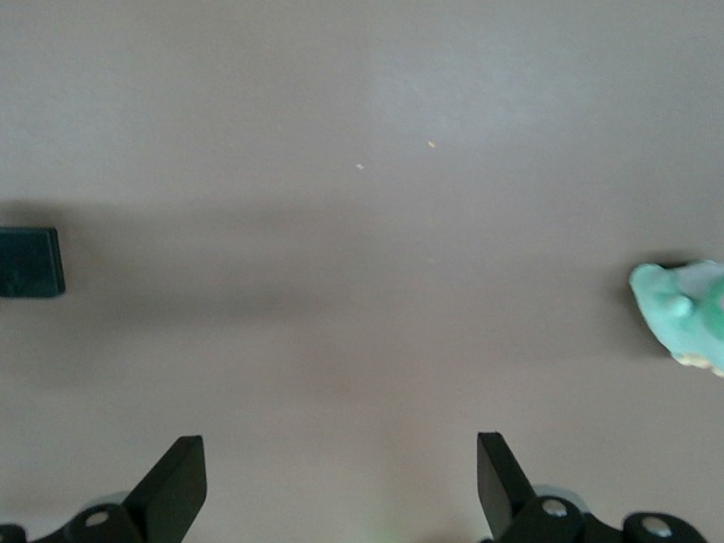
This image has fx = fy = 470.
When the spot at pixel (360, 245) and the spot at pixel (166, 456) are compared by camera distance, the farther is the spot at pixel (360, 245).
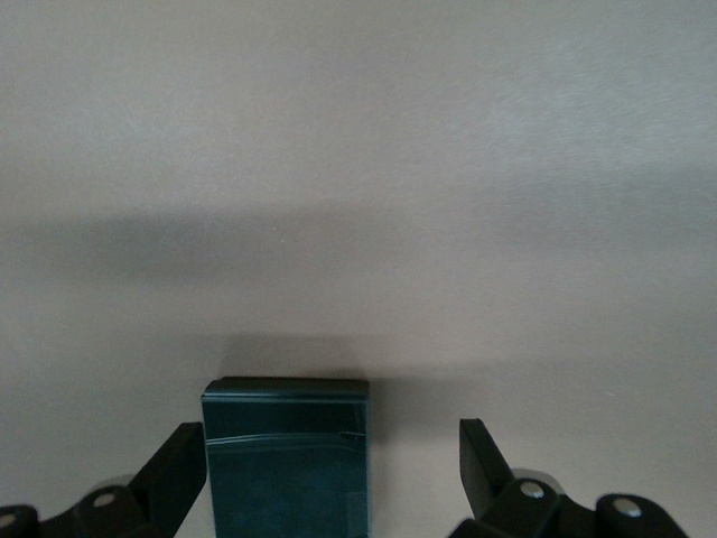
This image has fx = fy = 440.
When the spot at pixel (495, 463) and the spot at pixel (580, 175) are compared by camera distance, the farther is the spot at pixel (580, 175).
